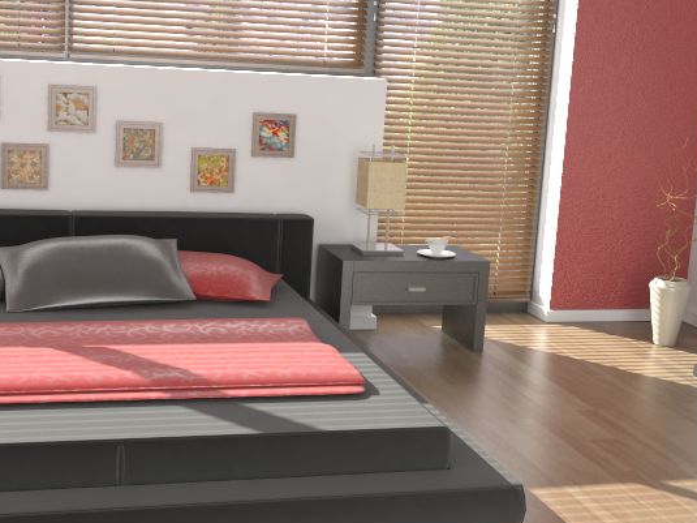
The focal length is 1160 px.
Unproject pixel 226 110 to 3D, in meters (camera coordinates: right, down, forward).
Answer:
(-0.55, -0.68, 5.22)

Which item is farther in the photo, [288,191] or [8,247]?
[288,191]

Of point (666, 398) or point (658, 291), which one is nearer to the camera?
point (666, 398)

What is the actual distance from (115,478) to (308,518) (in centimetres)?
51

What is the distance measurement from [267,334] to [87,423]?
3.42 feet

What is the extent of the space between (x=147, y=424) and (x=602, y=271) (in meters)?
3.50

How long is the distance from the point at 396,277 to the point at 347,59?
1214mm

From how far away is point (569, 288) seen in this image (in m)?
6.02

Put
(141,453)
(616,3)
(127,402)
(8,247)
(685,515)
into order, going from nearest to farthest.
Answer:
(141,453) → (127,402) → (685,515) → (8,247) → (616,3)

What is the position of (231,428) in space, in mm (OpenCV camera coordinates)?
(-319, 453, 3138)

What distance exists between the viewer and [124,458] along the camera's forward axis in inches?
118

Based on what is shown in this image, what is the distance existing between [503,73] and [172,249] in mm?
2092

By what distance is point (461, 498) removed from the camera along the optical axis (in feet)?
10.3

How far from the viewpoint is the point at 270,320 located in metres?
4.17

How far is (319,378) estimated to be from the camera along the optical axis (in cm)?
352

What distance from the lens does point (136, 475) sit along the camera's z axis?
3022 millimetres

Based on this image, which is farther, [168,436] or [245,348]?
[245,348]

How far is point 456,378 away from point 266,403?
1.65 metres

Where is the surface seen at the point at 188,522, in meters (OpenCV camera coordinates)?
(-0.41, 0.66, 2.92)

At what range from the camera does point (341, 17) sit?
5580 mm

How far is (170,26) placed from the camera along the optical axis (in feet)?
17.7

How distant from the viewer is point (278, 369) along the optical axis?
354 centimetres

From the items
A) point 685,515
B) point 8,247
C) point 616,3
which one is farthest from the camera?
point 616,3
